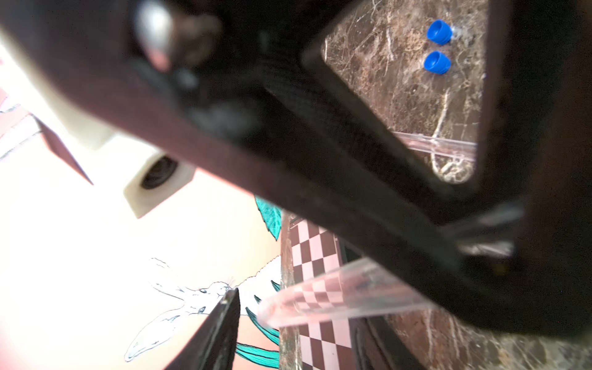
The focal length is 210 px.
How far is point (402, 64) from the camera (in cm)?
24.8
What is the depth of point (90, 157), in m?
0.063
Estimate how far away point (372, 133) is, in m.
0.047
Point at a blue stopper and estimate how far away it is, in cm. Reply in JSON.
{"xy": [438, 31], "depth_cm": 19.4}
